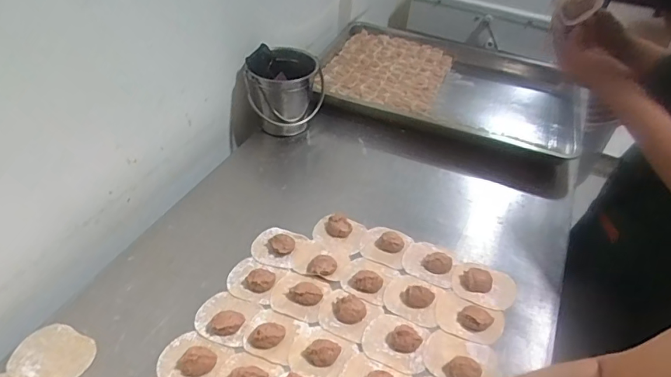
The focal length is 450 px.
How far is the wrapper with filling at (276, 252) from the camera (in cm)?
69.6
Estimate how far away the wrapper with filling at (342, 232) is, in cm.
71.8
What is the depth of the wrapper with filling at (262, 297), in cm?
65.0
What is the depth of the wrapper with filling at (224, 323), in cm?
60.1
